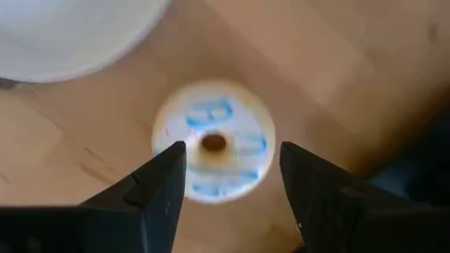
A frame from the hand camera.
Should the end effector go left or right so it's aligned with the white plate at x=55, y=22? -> Left
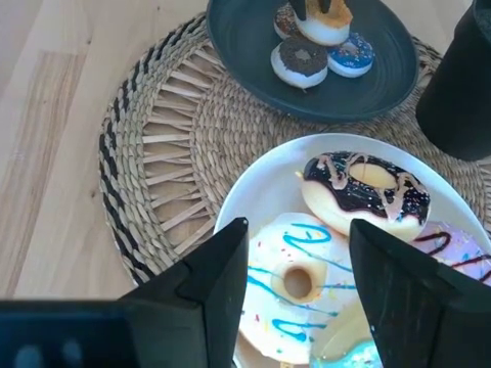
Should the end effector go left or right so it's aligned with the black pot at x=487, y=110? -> Right
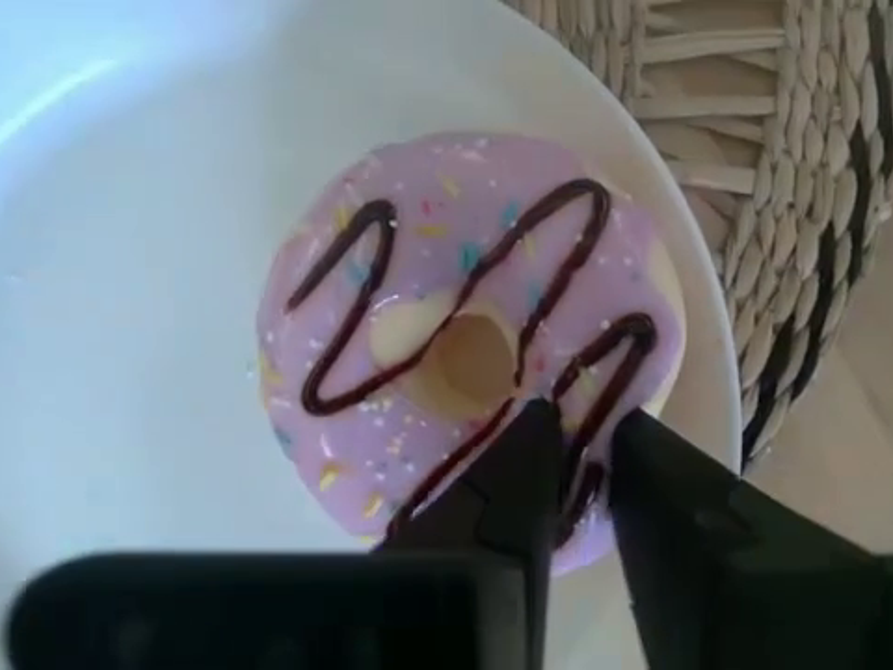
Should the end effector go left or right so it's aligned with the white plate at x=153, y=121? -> Left
